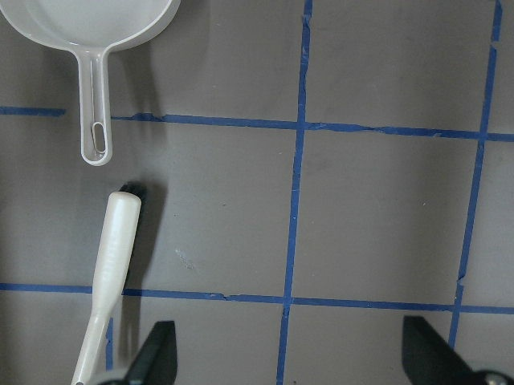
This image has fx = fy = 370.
Q: In tool terms, how much left/right and up/down until the tool tip points at the handle seen at (x=93, y=79)? Answer in a sentence.
A: Move 19.3 centimeters to the left and 15.3 centimeters up to align with the handle seen at (x=93, y=79).
Q: How deep is the handle seen at (x=93, y=79) relative to the fingertips, in the gripper's pointing direction? Tell me briefly.
A: Still 26.5 centimeters.
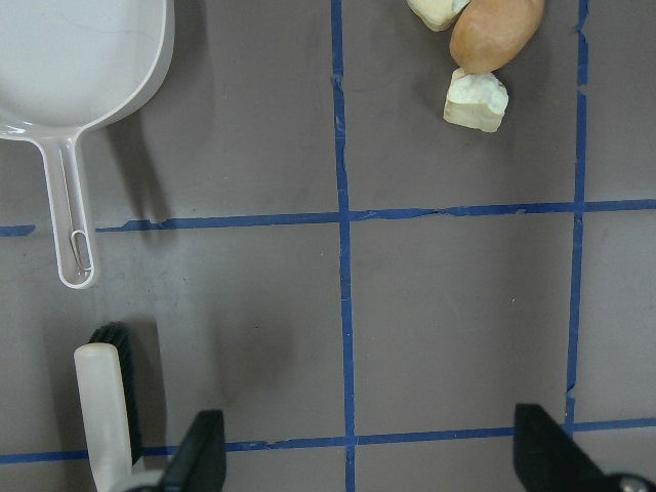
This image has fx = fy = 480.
Q: In tool terms, how much left/right and up/down until the tool tip points at the handle seen at (x=74, y=233)? Answer in a sentence.
A: Move 22.3 centimeters to the left and 4.2 centimeters up to align with the handle seen at (x=74, y=233).
Q: How deep is the handle seen at (x=74, y=233) relative to the fingertips, in the gripper's pointing direction? Tell me briefly.
A: Still 23.7 centimeters.
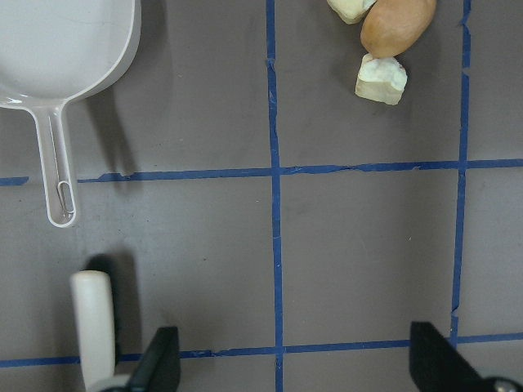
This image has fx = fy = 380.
Q: In tool terms, how much left/right and up/down until the tool tip points at the handle seen at (x=51, y=130)? Answer in a sentence.
A: Move 23.2 centimeters to the left and 10.0 centimeters up to align with the handle seen at (x=51, y=130).
Q: How deep is the handle seen at (x=51, y=130) relative to the fingertips, in the gripper's pointing direction? Tell me briefly.
A: Still 24.6 centimeters.
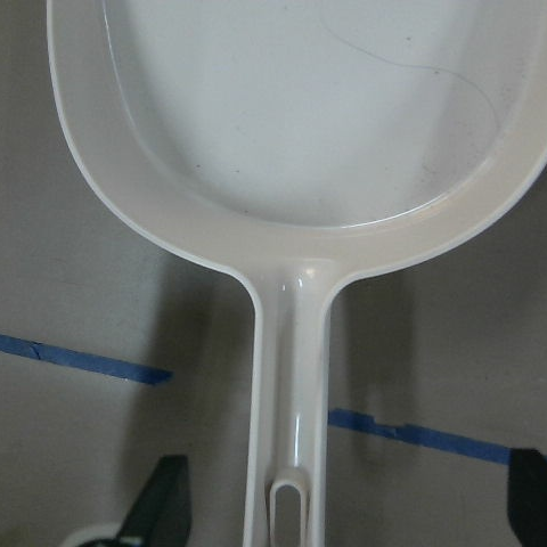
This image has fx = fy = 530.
Q: In tool terms, how much left/right and up/down until the tool tip points at the handle seen at (x=292, y=296)? Answer in a sentence.
A: Move 1.7 centimeters to the left and 4.2 centimeters up to align with the handle seen at (x=292, y=296).
Q: How deep is the handle seen at (x=292, y=296) relative to the fingertips, in the gripper's pointing direction? Tell me briefly.
A: Still 6.1 centimeters.
